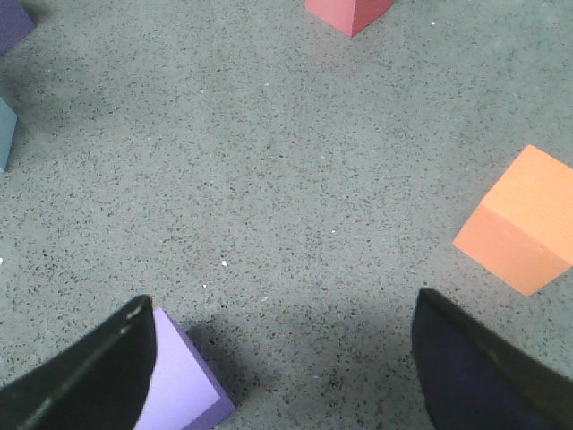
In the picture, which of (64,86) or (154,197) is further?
(64,86)

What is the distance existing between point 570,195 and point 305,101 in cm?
21.6

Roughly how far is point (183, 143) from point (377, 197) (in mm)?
167

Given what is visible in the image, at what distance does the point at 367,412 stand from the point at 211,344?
0.351ft

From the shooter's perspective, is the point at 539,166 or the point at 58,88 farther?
the point at 58,88

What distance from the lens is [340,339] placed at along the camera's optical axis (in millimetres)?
293

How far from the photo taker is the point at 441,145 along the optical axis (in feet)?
1.20

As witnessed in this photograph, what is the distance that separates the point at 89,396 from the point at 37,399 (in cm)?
1.1

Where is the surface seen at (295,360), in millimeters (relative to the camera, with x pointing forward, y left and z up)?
(288, -8, -101)

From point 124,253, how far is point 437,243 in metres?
0.23

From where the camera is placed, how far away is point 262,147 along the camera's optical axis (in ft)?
1.22

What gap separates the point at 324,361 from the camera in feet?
0.94

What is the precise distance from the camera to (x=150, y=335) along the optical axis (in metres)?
0.11

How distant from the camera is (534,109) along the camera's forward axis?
38.2 cm

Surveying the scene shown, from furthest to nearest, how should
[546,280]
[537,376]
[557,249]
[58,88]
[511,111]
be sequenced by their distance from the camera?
[58,88]
[511,111]
[546,280]
[557,249]
[537,376]

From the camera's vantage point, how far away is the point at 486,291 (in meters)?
0.31

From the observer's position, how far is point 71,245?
0.33m

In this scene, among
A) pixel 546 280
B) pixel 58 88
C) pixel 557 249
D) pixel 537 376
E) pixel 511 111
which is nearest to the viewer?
pixel 537 376

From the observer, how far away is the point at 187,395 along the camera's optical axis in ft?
0.73

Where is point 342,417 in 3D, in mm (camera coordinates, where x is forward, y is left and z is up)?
(271, -36, -130)

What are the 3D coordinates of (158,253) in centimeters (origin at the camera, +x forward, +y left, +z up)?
(32.6, 9.3, -3.6)

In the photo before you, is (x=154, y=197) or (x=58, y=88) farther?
(x=58, y=88)

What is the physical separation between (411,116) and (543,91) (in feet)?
0.40
